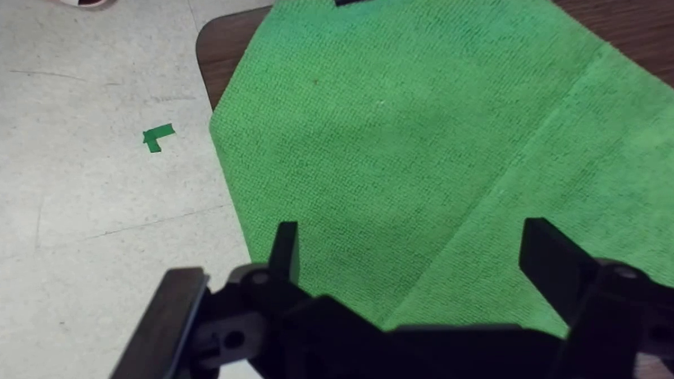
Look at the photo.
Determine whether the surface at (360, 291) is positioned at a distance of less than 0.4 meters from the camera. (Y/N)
Y.
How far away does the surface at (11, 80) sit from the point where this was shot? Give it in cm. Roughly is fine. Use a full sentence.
Relative to the camera, the surface at (11, 80) sits at a depth of 89 centimeters.
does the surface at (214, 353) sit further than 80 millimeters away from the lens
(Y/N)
Y.
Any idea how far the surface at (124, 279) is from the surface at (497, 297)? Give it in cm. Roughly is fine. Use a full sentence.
The 3D distance between the surface at (124, 279) and the surface at (497, 297) comes to 103 centimeters.
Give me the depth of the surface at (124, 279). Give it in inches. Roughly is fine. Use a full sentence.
The depth of the surface at (124, 279) is 41 inches.
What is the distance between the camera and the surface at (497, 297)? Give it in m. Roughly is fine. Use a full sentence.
The estimated depth of the surface at (497, 297) from the camera is 0.23 meters.
